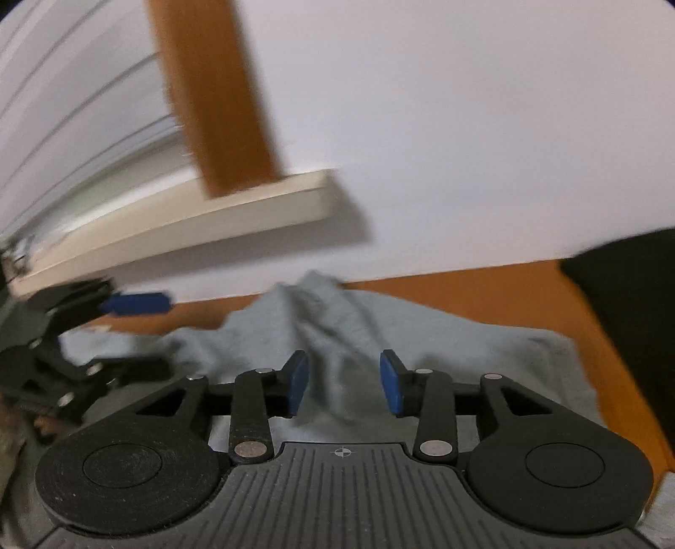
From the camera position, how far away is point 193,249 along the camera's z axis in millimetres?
292

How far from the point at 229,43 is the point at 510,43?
21.3cm

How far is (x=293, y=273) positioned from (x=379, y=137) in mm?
145

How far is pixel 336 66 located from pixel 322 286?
0.179 metres

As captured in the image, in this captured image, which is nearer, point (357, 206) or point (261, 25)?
point (261, 25)

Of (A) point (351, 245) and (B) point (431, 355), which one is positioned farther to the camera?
(A) point (351, 245)

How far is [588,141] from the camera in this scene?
0.200 metres

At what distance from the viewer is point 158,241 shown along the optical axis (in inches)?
9.60

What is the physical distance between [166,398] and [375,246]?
0.220 m

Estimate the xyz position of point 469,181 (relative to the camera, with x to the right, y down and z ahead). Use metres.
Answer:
(0.102, -0.082, 0.240)

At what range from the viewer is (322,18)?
0.162 m

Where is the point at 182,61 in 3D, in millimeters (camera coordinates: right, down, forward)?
(-120, -162, 168)

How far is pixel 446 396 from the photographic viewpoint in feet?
0.252

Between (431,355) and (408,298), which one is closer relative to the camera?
(431,355)

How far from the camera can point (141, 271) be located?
0.312m

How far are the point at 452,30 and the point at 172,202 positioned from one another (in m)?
0.288

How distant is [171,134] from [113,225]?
12.4 cm

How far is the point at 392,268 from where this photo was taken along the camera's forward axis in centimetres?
28.3

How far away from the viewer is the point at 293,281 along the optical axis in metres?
0.296

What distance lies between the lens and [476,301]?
9.61 inches

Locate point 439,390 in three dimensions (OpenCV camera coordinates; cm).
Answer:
(2.6, 3.0, 8.1)
